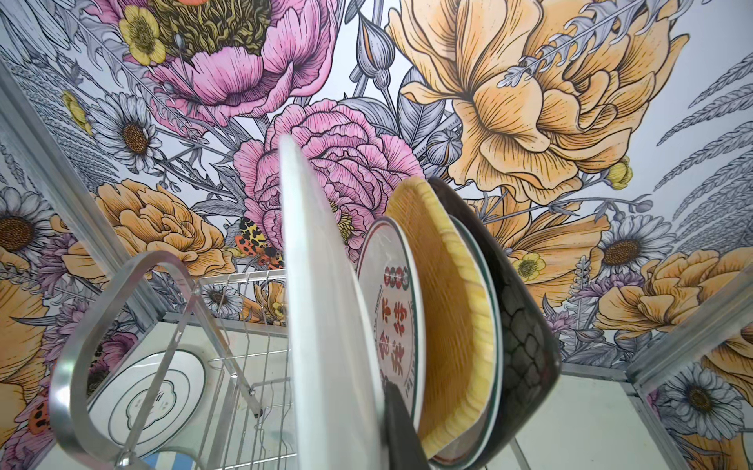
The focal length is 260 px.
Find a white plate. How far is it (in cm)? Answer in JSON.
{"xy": [388, 278], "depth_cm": 24.9}
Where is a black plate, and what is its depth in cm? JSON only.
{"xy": [529, 343], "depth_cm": 13.4}
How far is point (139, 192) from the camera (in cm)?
49.0
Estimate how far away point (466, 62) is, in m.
0.326
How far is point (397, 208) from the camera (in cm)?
26.8
